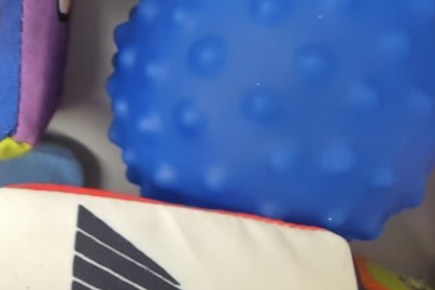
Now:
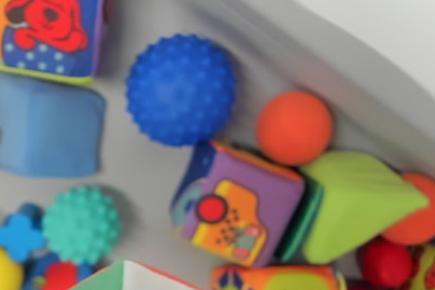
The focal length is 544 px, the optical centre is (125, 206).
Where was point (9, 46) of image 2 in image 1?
out of view
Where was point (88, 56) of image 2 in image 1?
[6, 70]
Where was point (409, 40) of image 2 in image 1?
out of view
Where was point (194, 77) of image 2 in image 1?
[376, 136]
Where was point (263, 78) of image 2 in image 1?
out of view
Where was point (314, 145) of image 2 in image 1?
out of view
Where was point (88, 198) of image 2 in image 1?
out of view
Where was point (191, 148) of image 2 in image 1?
hidden
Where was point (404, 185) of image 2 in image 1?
out of view
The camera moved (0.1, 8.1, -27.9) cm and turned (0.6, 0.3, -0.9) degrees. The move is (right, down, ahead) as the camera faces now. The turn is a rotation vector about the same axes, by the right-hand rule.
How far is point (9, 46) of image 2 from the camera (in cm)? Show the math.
Same point in image 1: out of view, so can't triangulate
Depth: about 39.0 cm
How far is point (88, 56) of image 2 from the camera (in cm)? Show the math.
Same point in image 1: (6, 70)
Lens distortion: small
With the camera's turn undone = (6, 70) rotated by (-0.6, -0.3, 0.9) degrees = (5, 74)
Shift in x = 5 - 88 = -83 px
Pixels from centre = 5 - 125 = -120 px
Depth = (focal length * move right - pixels from centre * move ahead) / shift = (544 * 0.1 - (-120) * (-27.9)) / (-83) = (54.4 - 3348) / (-83) = -3293.6 / (-83) = 39.7 cm
